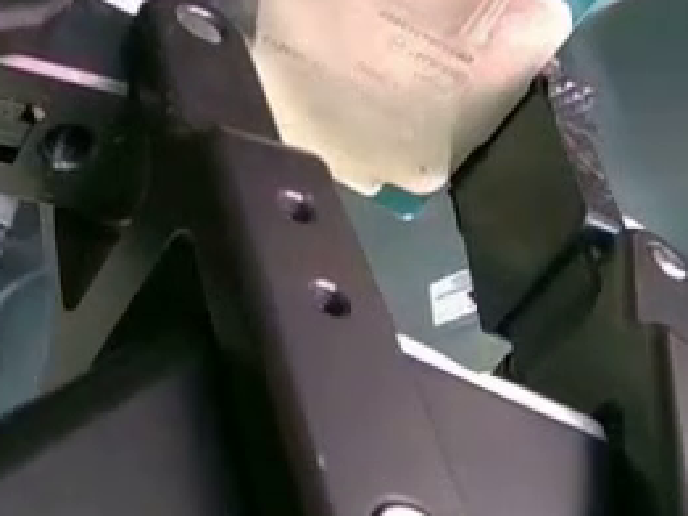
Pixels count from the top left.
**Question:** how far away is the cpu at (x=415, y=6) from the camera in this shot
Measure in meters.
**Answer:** about 0.138 m

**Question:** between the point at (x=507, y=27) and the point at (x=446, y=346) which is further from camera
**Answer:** the point at (x=446, y=346)

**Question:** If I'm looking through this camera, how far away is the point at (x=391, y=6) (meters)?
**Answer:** about 0.138 m

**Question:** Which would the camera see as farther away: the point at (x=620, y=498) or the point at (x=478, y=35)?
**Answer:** the point at (x=478, y=35)

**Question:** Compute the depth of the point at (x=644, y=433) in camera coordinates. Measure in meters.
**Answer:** about 0.093 m

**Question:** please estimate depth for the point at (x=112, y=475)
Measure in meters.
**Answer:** about 0.066 m

